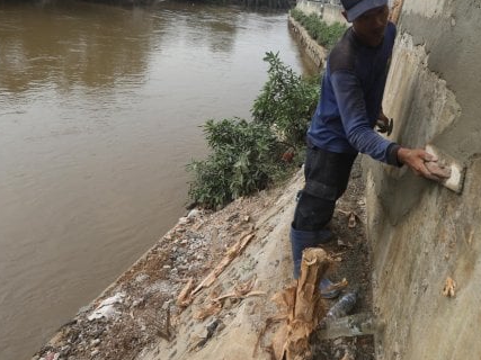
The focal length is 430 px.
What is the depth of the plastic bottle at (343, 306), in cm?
241.2
